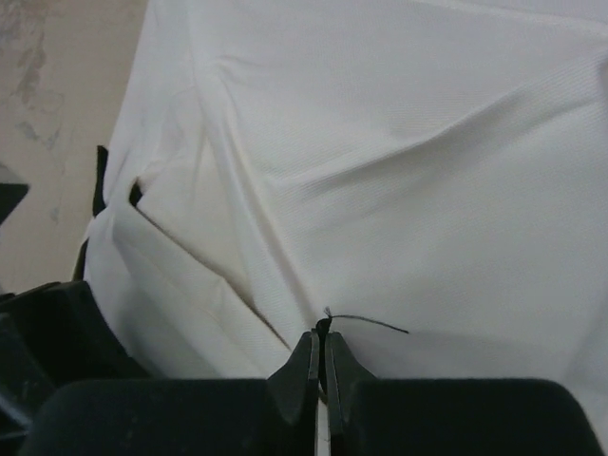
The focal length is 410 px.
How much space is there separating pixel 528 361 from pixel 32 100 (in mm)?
483

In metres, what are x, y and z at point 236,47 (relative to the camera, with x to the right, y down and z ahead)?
(-0.031, -0.082, 0.191)

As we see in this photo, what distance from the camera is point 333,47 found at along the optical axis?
0.174 metres

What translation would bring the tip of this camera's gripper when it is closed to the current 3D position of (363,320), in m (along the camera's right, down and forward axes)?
(0.017, -0.001, 0.017)

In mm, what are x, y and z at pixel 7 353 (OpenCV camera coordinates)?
(-101, 43, 145)

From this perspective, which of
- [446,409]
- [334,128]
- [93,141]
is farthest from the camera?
[93,141]

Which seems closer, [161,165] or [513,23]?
[513,23]

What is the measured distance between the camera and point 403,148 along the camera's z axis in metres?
0.148

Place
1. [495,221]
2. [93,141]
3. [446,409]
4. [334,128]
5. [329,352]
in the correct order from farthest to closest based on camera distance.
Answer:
[93,141]
[334,128]
[495,221]
[329,352]
[446,409]

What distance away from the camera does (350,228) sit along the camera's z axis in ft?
0.530

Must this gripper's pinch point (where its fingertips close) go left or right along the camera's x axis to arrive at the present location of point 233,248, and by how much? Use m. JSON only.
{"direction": "left", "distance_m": 0.038}

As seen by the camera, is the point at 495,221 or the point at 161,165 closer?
the point at 495,221

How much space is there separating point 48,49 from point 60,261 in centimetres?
20.5

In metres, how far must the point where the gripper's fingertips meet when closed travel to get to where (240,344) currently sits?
0.053

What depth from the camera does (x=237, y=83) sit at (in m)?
0.186

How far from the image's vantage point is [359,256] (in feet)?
0.529

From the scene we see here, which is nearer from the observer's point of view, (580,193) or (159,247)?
(580,193)

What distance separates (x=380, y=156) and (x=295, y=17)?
0.262ft

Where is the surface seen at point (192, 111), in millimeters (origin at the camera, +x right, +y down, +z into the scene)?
(-56, -59, 212)

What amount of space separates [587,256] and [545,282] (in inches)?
0.61

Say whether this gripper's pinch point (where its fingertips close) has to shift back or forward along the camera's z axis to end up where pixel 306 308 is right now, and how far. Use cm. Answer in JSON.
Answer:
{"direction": "forward", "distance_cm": 2.4}

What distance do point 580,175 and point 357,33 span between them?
10.2 cm

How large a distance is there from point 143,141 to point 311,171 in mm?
128

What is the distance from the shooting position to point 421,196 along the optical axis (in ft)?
0.495

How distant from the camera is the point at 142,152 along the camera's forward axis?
0.243 m

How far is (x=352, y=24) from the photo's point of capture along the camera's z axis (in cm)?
17.2

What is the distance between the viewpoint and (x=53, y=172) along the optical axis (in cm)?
41.1
